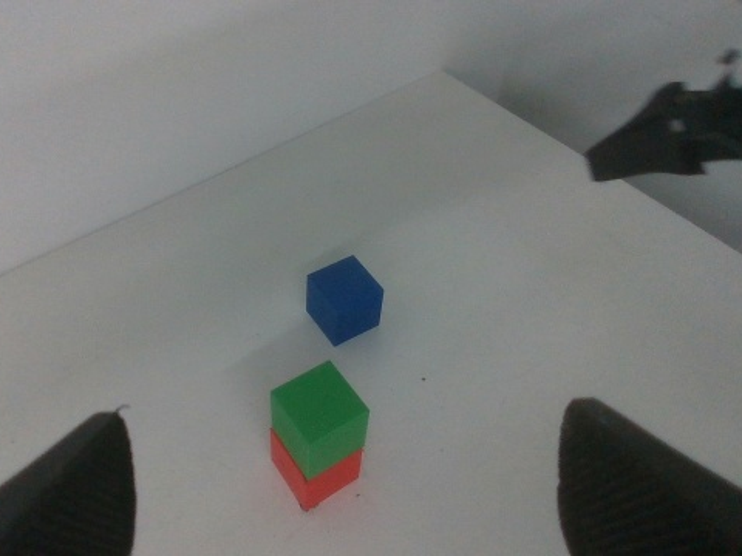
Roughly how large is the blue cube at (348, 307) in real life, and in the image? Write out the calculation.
Actual span ≈ 6.6 cm
Endpoints: (328, 266), (361, 333)
Span in the image = √((361 - 328)² + (333 - 266)²) = 75 px
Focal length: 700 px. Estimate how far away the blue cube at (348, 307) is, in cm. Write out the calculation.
Depth = focal length × actual span / span in the image = 700 × 6.6 / 75 = 61.6 cm
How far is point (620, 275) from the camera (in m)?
0.674
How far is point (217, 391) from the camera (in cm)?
60.0
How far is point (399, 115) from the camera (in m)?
0.843
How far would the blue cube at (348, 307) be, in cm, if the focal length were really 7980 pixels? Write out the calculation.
Depth = focal length × actual span / span in the image = 7980 × 6.6 / 75 = 702.2 cm
